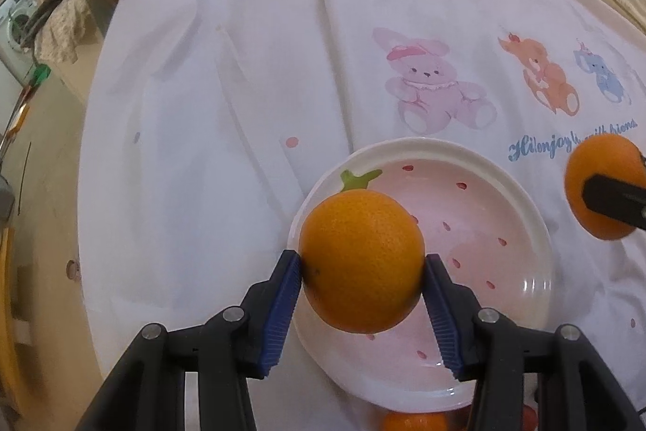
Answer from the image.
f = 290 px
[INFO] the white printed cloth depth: 24.8 centimeters
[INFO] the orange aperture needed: 4.8 centimeters
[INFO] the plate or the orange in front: the orange
